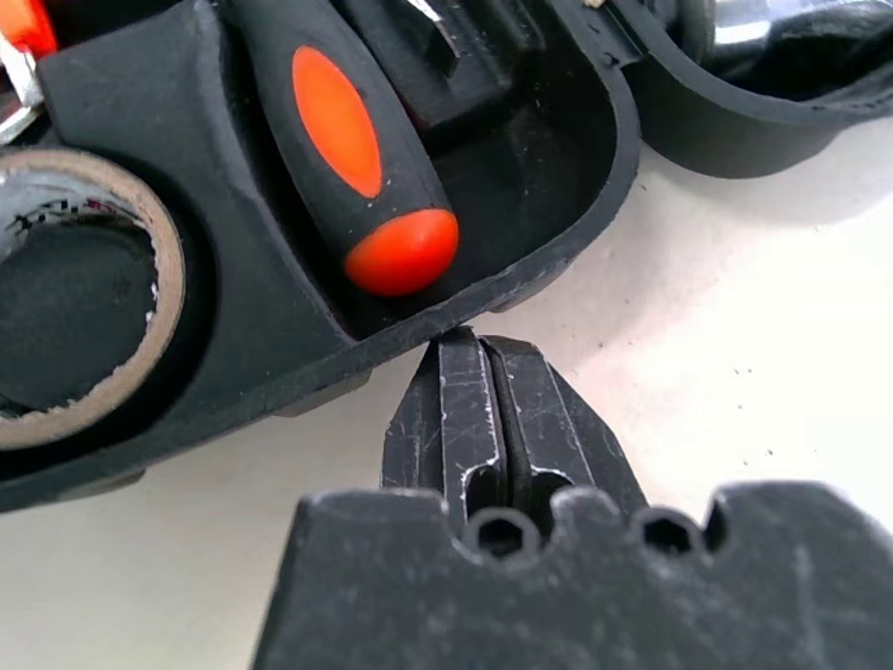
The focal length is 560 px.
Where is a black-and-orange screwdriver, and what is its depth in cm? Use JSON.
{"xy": [360, 168], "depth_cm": 10.1}
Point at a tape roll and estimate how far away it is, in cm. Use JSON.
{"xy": [53, 187], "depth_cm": 9.9}
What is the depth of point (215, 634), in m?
0.11
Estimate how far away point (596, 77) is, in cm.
10.6
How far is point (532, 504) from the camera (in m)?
0.07
